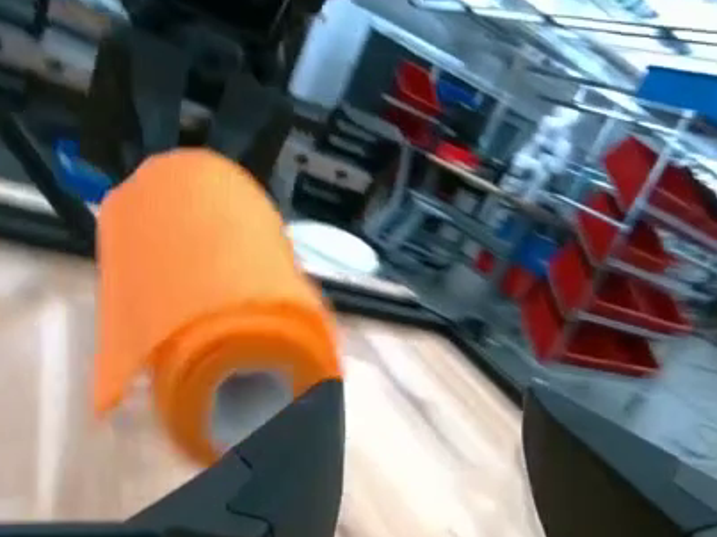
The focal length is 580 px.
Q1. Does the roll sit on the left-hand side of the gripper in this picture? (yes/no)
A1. Yes.

